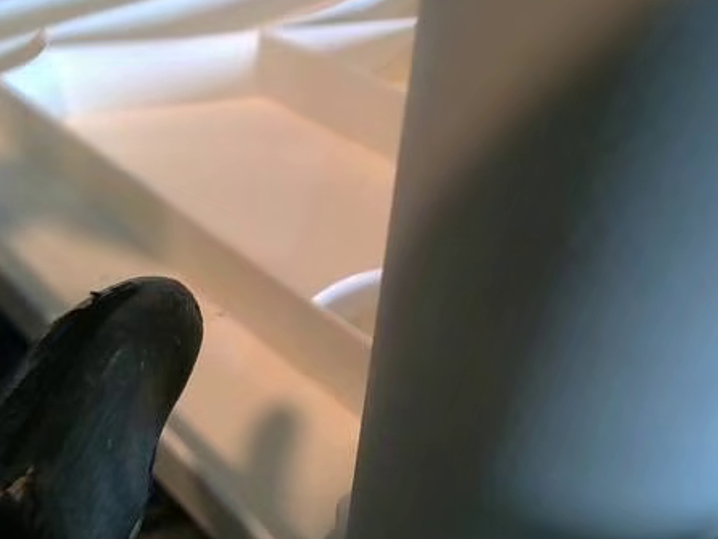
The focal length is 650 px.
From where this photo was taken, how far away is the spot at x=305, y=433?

14.2 centimeters

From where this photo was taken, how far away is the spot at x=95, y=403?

6.7 centimeters

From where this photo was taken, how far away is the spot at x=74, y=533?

6.2 centimeters

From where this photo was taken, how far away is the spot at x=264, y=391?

14.9 centimeters

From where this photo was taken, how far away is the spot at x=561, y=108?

4.6 centimeters

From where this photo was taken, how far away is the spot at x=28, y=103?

21.3 centimeters

